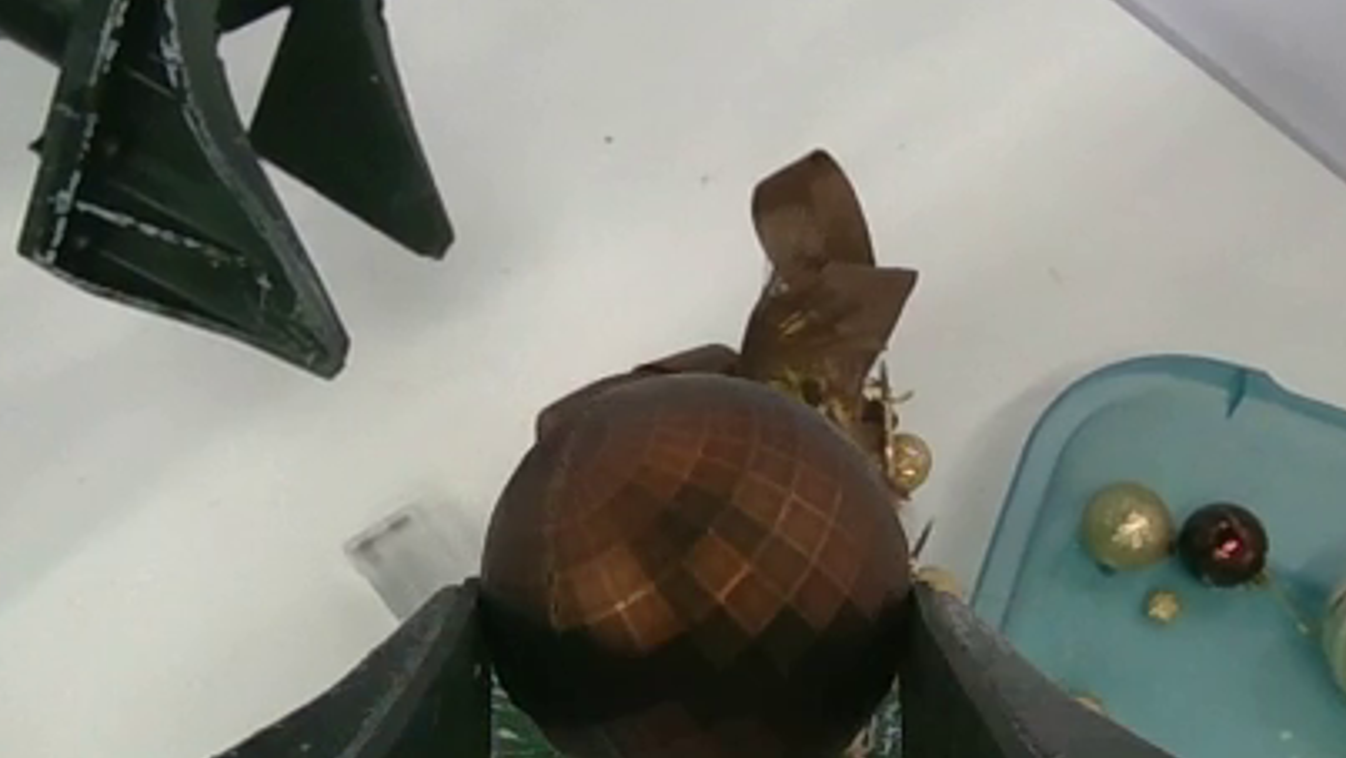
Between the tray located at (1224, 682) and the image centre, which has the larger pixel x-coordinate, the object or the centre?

the object

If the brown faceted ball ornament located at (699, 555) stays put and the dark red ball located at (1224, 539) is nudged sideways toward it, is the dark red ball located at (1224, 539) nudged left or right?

left

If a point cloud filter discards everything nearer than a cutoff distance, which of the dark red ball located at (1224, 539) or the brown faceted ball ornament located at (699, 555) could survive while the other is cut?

the dark red ball

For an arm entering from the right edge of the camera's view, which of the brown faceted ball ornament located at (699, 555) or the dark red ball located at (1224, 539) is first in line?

the dark red ball

